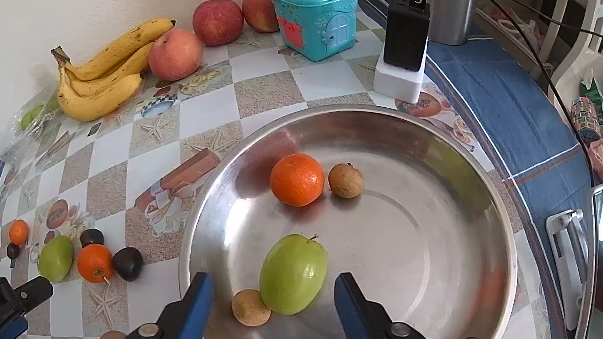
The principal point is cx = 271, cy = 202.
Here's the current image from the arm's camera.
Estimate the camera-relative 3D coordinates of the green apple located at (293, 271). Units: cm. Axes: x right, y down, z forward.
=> [1.3, 3.6, 15.3]
